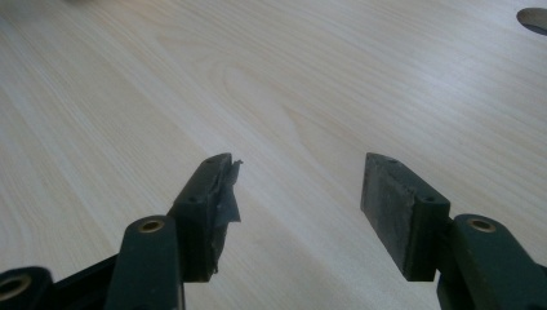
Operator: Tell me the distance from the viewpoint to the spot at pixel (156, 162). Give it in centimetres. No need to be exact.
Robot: I'd estimate 20 centimetres.
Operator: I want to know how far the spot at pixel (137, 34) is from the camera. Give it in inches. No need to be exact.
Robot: 11 inches or so.
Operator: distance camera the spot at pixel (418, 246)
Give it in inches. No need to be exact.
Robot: Estimated at 3 inches.
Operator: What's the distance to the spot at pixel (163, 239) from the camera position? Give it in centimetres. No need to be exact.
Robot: Its depth is about 6 centimetres.
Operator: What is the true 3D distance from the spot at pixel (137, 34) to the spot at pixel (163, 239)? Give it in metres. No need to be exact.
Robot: Estimated: 0.28 metres.
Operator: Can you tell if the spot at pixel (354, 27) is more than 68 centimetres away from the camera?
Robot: No
